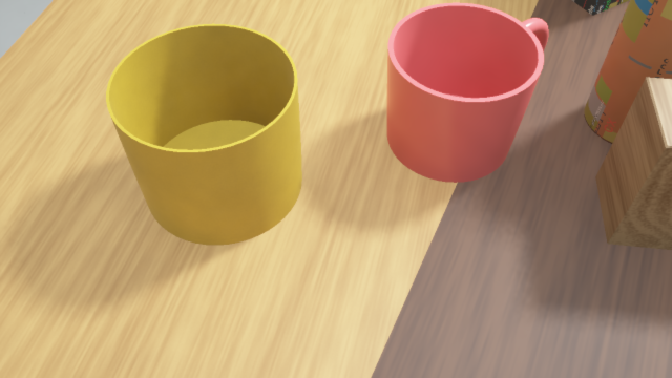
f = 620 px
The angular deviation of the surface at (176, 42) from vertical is 0°.
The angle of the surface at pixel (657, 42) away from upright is 0°.
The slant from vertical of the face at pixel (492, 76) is 3°.
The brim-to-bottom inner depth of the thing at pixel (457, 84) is 7 centimetres.
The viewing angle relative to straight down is 39°.
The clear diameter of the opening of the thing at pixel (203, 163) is 10 centimetres.
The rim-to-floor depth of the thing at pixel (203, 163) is 7 centimetres.
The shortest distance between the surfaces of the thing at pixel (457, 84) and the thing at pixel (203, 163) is 5 centimetres.
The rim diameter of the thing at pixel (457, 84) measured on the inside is 8 centimetres.
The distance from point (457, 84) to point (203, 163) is 20 centimetres.
